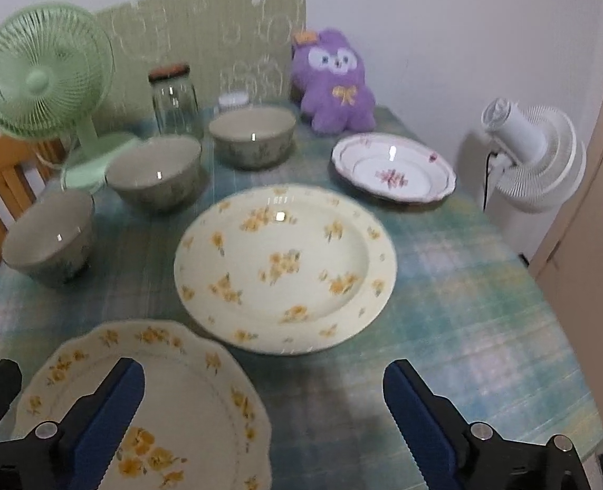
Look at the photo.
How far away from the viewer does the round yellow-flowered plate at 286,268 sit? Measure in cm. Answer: 31.9 centimeters
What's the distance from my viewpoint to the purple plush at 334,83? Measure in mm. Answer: 509 millimeters
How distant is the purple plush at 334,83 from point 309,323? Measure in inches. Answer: 17.0 inches
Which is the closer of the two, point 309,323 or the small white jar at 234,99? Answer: point 309,323
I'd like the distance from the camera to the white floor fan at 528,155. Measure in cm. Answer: 59.3 centimeters
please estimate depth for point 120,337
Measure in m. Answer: 0.230 meters
